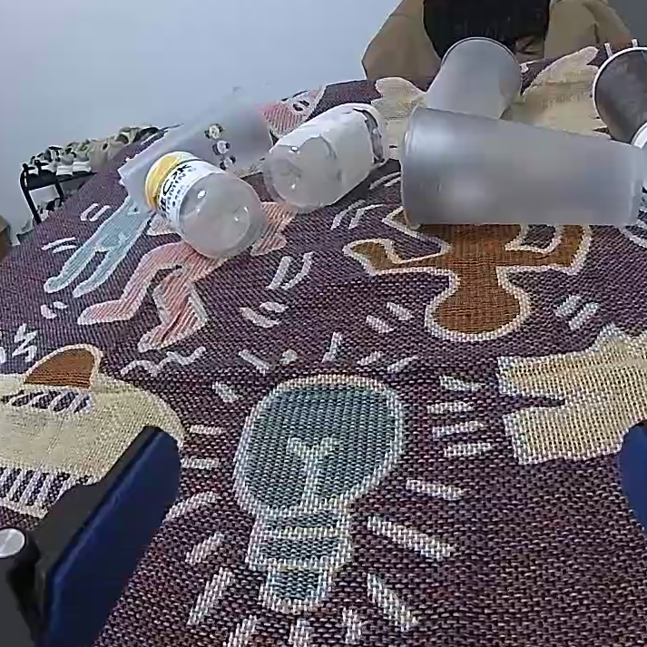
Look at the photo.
For the dark grey paper cup located at x=642, y=101 to end up at the frosted cup located at x=470, y=171, does it shift right or left?
Left
Is the width of the frosted cup located at x=470, y=171 greater than 30 mm? (yes/no)
Yes
